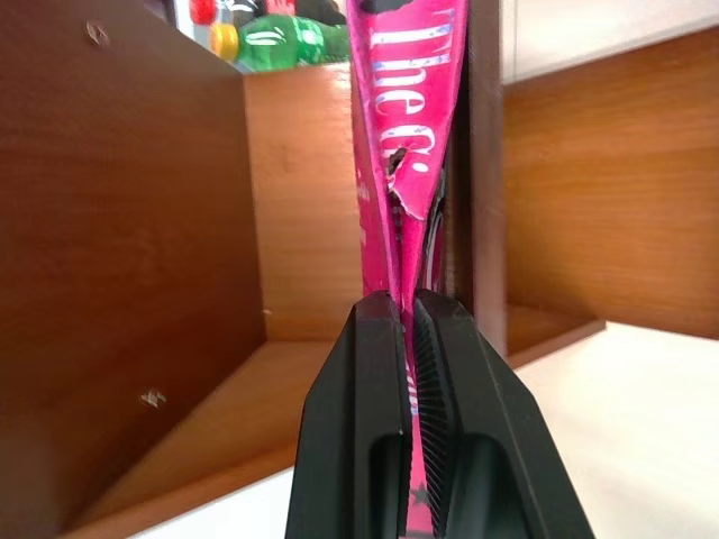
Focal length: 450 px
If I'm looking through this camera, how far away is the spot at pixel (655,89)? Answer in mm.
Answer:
About 248 mm
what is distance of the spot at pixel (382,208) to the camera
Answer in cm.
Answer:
About 9.7 cm
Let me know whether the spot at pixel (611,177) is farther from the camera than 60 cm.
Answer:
No
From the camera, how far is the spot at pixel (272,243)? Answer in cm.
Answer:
About 30.1 cm
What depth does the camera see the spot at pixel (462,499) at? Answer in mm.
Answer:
About 65 mm
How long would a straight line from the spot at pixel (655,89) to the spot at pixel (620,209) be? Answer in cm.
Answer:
About 7.0 cm
